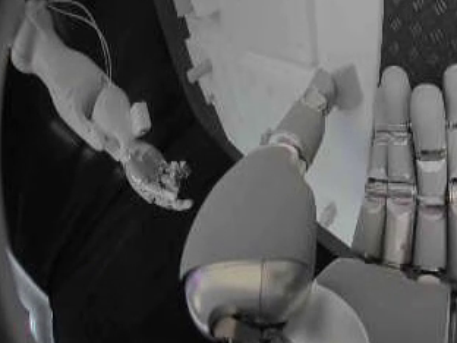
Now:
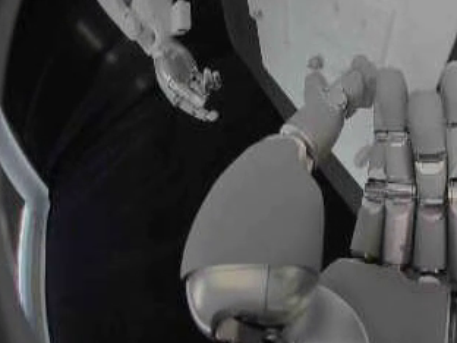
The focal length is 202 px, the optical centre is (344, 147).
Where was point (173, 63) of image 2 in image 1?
[141, 164]
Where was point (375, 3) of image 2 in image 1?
[299, 82]
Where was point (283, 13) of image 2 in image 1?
[231, 97]
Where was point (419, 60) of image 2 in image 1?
[351, 124]
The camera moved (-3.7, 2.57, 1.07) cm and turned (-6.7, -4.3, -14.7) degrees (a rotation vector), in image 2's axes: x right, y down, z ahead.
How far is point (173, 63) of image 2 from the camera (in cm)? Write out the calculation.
Match in image 1: (141, 164)
Lens distortion: too large to triangulate
Depth by eye ≈ 26.8 cm
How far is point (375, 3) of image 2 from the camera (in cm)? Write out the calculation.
Match in image 1: (299, 82)
Lens distortion: too large to triangulate
Depth by eye ≈ 15.1 cm
